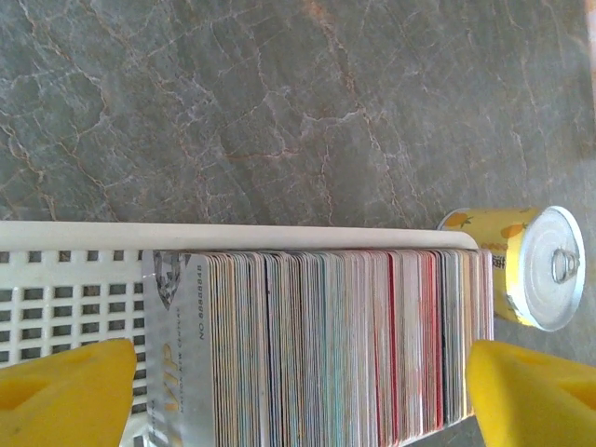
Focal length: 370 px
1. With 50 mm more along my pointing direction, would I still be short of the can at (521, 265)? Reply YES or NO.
YES.
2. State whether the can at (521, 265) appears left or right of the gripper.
Right.
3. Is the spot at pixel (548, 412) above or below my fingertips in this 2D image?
Below.
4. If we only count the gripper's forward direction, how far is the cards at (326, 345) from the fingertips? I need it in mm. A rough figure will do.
Around 35 mm.
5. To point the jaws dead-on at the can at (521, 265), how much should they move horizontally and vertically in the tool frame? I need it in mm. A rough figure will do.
Right 122 mm / down 38 mm.
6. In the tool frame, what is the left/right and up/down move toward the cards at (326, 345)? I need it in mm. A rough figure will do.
Right 9 mm / down 31 mm.
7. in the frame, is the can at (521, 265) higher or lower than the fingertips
Higher.
